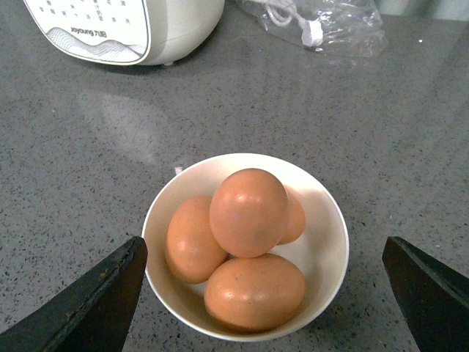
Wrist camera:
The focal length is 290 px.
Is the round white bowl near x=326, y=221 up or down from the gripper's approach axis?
down
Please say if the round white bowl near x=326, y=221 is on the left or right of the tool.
right
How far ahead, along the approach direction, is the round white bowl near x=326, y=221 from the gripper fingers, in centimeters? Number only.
6.7
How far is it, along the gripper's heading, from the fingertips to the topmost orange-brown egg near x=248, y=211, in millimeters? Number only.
37
